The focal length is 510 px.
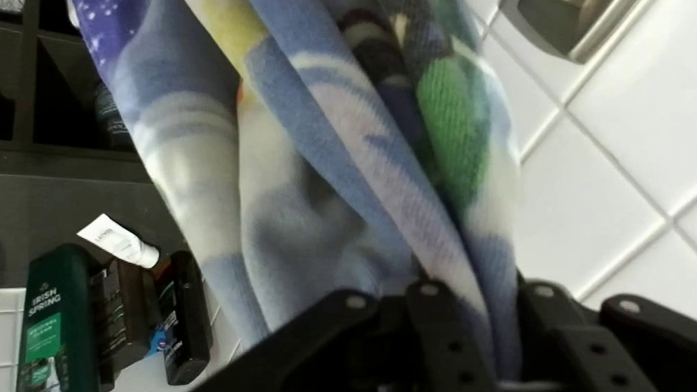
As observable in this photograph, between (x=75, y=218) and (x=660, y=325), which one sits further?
(x=75, y=218)

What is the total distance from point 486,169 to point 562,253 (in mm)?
136

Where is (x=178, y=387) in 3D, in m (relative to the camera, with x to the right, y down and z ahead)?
(-0.225, 0.254, 0.679)

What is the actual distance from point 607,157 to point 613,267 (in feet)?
0.163

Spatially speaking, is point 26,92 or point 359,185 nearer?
point 359,185

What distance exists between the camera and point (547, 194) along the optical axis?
25.5 centimetres

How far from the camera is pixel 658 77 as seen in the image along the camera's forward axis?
21.3 cm

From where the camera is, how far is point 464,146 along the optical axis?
13.6 centimetres

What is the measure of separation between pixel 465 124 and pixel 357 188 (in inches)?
1.32

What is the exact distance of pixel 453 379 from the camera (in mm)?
86

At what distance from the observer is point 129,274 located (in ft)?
2.246

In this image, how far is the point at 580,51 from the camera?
23.3 cm

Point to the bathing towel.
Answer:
[354, 162]

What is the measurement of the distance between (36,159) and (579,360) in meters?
0.638

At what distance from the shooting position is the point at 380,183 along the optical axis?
133 millimetres

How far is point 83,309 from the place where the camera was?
2.004 ft

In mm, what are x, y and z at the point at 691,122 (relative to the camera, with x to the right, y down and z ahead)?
(137, -29, 200)

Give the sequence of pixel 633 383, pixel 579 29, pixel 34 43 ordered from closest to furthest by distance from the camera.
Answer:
pixel 633 383
pixel 579 29
pixel 34 43
